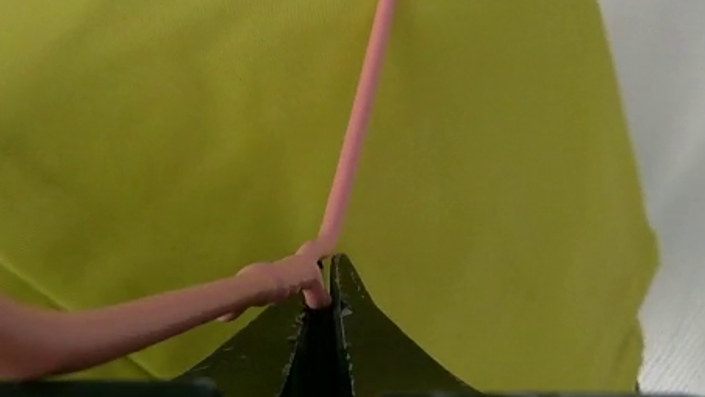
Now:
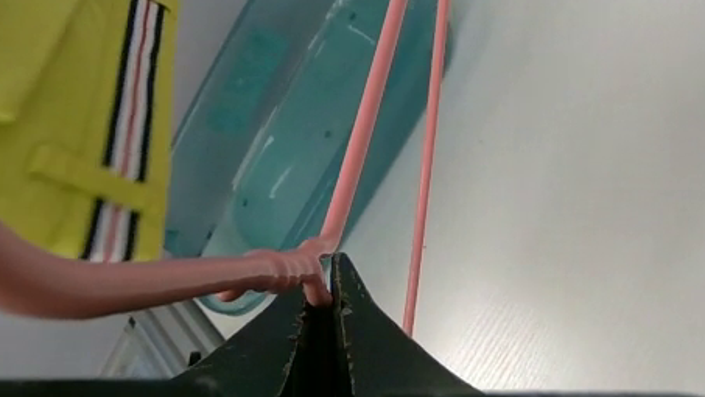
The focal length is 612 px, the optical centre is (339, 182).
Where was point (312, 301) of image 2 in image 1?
on the gripper
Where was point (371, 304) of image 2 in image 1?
on the gripper
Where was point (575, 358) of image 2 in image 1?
out of view
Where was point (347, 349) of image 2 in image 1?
on the gripper
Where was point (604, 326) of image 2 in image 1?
out of view
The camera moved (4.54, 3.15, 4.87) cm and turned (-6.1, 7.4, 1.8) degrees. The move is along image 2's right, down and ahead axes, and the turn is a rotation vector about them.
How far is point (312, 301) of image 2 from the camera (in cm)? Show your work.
In image 1: it moves with the camera, so can't triangulate
Estimated depth ≈ 11.5 cm
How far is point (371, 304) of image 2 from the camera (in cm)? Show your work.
In image 1: it moves with the camera, so can't triangulate
Estimated depth ≈ 11.2 cm
